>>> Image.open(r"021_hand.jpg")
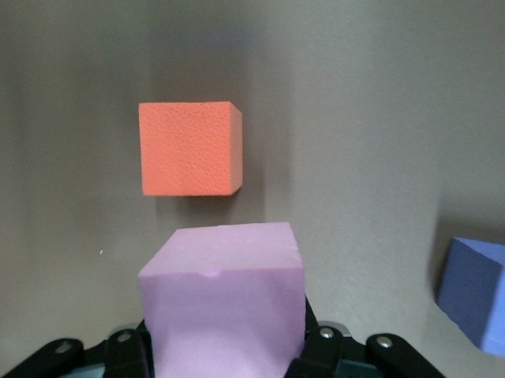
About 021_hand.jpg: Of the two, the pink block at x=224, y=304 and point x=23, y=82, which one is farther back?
point x=23, y=82
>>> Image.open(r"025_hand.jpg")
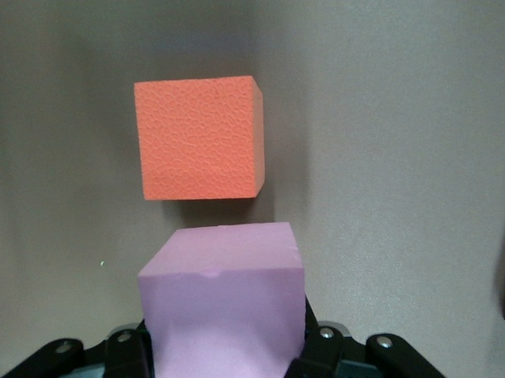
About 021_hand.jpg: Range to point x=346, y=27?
0.232 m
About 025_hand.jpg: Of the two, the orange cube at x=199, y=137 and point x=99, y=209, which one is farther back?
point x=99, y=209
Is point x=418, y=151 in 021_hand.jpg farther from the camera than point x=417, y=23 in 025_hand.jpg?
yes
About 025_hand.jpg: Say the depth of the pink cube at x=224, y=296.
0.106 m
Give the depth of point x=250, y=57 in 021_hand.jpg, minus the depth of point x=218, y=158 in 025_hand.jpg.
0.091 m
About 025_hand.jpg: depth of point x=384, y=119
0.196 m
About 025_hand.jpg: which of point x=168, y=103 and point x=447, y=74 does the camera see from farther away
point x=447, y=74
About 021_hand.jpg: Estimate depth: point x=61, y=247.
0.275 m
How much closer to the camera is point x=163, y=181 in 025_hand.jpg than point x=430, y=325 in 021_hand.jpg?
0.098 m
